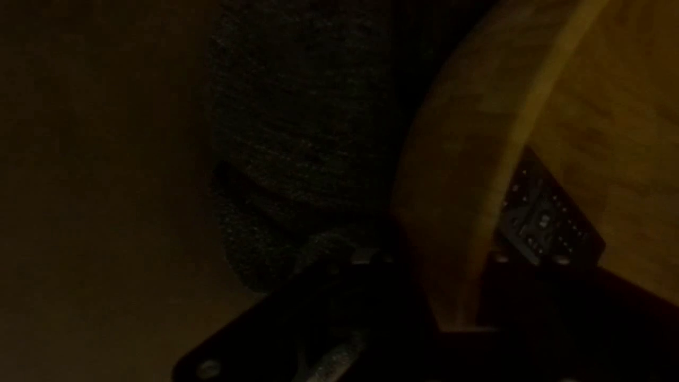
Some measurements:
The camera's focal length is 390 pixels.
(1) What distance is the point at x=233, y=310 from the camera at? Give it in cm. Round it.
Solution: 32
(2) distance the point at x=325, y=94 and the point at x=233, y=310
Give it in cm. Round it.
Solution: 21
(3) Report the depth value at the point at x=325, y=19. Give it in cm. Round it.
Solution: 19
(4) How far is the point at x=325, y=19 to the point at x=135, y=96? Give it in cm. Round it.
Solution: 15
(5) Work out how far the point at x=27, y=352 is from the camera's viewpoint. Give it in cm. Round it.
Solution: 27
(6) Is the point at x=325, y=94 at a shallower depth than the point at x=135, y=96?
Solution: Yes.
(7) Estimate the camera's range to the point at x=36, y=117. Give it in cm. Round it.
Solution: 24
(8) Depth of the point at x=137, y=352 from the viewer? Give it in cm. Round it.
Solution: 30
